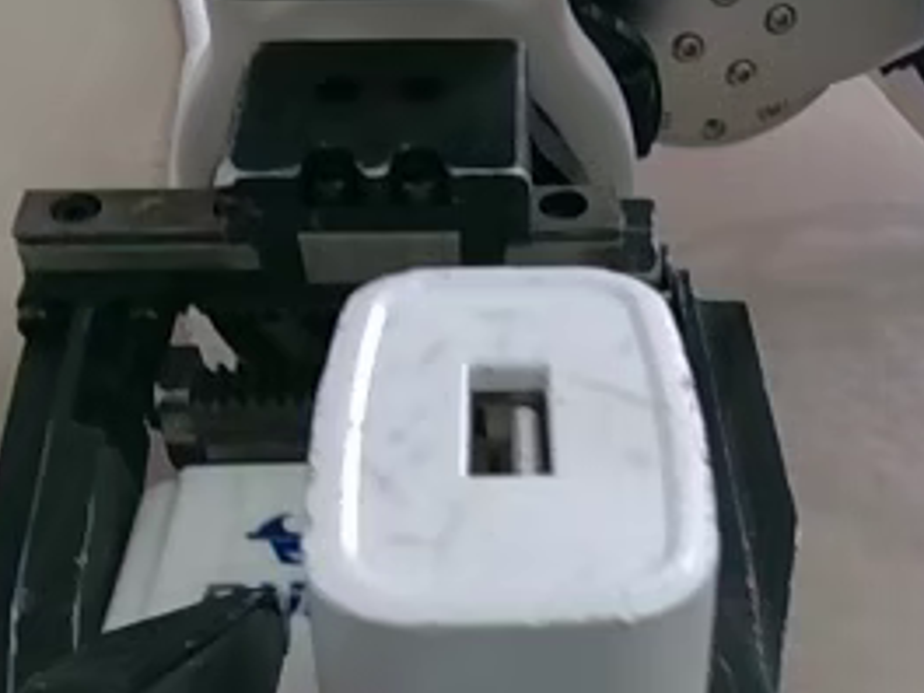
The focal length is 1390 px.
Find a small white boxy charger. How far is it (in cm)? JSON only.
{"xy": [509, 442], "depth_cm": 9.3}
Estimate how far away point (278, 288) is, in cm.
16.6
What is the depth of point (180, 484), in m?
0.15
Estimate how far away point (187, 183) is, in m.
0.19
